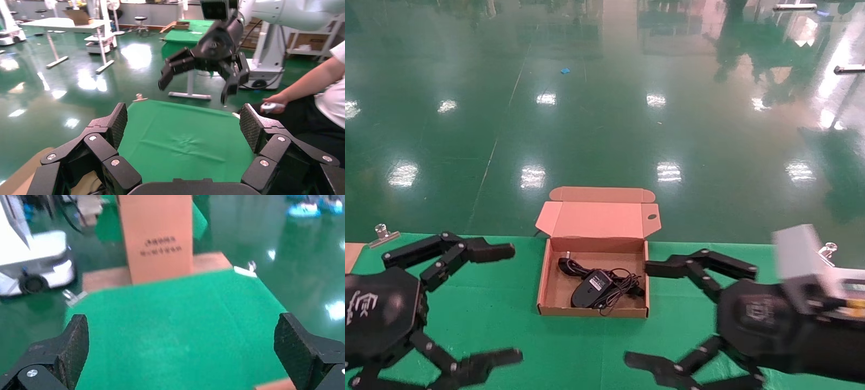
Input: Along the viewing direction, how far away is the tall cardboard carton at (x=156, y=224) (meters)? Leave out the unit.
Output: 1.61
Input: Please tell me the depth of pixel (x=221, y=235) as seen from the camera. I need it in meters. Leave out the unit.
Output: 2.59
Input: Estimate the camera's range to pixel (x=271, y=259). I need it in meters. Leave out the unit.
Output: 2.22
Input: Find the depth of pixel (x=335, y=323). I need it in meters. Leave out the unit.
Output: 1.63
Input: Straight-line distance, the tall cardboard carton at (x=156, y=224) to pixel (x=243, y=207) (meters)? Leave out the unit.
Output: 1.76
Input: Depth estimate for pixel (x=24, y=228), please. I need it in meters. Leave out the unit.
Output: 1.93
